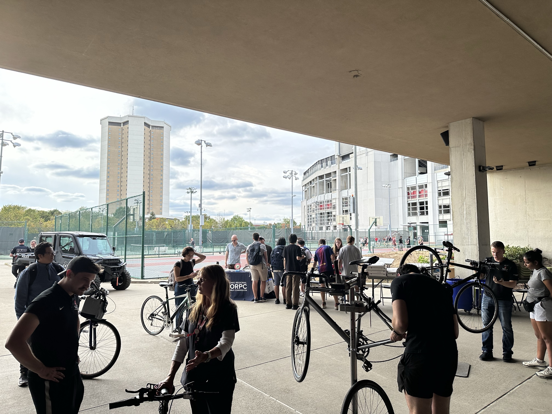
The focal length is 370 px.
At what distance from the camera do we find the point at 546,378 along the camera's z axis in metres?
5.22

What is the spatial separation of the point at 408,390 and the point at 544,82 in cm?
803

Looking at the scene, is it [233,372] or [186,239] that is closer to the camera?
[233,372]

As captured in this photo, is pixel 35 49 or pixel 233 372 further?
pixel 35 49

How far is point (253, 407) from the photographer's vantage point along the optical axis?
14.2 ft

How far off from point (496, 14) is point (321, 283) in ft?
15.3

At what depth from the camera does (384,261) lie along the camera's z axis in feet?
49.5

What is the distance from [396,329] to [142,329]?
260 inches

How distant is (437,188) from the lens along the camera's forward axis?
217ft

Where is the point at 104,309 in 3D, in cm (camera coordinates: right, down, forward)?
(-233, 140, 503)

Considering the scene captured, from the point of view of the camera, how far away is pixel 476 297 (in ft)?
25.9

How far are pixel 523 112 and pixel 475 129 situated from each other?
1.19 meters

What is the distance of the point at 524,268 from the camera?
1175 centimetres

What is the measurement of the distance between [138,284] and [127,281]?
81.9 inches

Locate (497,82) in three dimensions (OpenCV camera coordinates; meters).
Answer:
(4.70, -2.64, 7.84)

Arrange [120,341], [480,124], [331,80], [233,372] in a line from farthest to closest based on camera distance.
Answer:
[480,124]
[331,80]
[120,341]
[233,372]

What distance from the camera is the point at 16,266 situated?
13.5 metres

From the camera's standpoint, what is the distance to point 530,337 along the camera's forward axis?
742cm

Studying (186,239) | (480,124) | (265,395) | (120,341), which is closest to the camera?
(265,395)

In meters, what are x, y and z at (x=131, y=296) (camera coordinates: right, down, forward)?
(-4.96, 3.07, 12.67)

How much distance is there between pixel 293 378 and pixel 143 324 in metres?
3.90

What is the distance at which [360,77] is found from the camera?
7.56m
